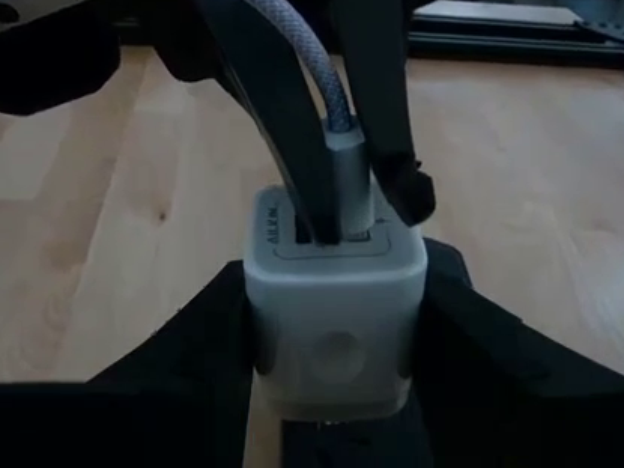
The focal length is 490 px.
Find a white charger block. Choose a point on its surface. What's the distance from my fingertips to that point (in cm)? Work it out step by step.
Where the fingertips would meet: at (325, 284), depth ≈ 10.9 cm
White charger block: at (334, 295), depth ≈ 8.0 cm
Forward = object depth - fingertip depth = 8.0 - 10.9 = -2.9 cm
Right of the fingertips ≈ -0.1 cm
Down from the fingertips ≈ -0.3 cm
Distance = sqrt(forward^2 + right^2 + down^2) = sqrt((-2.9)^2 + (-0.1)^2 + (-0.3)^2) = 2.9 cm
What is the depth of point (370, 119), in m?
0.080
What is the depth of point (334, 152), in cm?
8.2
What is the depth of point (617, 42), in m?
0.437
